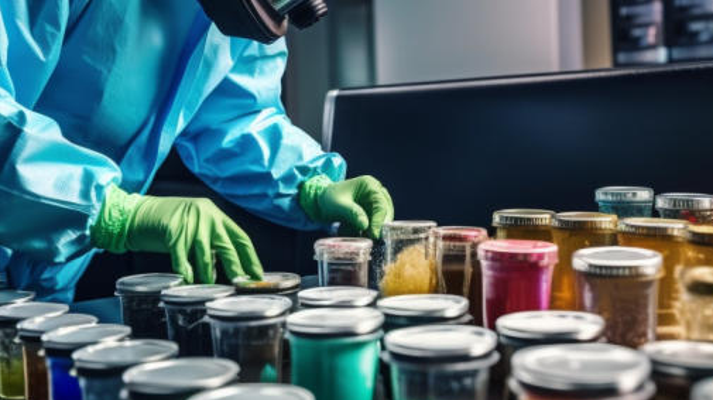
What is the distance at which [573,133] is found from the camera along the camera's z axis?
1.73m

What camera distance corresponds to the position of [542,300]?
2.92 ft

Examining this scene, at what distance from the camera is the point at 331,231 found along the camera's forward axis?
6.48 feet

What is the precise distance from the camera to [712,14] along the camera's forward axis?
13.5 feet

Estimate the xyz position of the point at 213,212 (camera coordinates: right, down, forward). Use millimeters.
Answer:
(-233, 19, 1329)

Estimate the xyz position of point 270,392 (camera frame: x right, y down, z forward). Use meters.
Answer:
(-0.07, 0.15, 0.65)

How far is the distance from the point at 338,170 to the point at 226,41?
0.46 meters

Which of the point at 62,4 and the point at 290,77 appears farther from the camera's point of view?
the point at 290,77

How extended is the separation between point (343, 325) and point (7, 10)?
3.35 feet

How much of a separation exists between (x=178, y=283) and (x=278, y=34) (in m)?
0.73

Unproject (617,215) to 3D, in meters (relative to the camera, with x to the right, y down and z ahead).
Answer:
(0.37, 0.02, 1.10)

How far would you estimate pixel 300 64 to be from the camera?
575cm

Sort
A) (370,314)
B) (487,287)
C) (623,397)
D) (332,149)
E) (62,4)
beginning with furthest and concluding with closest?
1. (332,149)
2. (62,4)
3. (487,287)
4. (370,314)
5. (623,397)

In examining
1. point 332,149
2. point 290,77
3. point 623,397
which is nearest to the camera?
point 623,397

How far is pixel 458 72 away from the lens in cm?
457

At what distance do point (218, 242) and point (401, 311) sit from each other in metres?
0.59

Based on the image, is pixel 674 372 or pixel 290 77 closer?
pixel 674 372

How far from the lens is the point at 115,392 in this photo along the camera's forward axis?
2.37ft

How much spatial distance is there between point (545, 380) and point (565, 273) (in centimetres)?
43

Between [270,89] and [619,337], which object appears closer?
[619,337]

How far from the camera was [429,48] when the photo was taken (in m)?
4.74

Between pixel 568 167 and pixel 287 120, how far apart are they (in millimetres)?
779

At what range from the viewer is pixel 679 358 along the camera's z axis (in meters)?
0.61
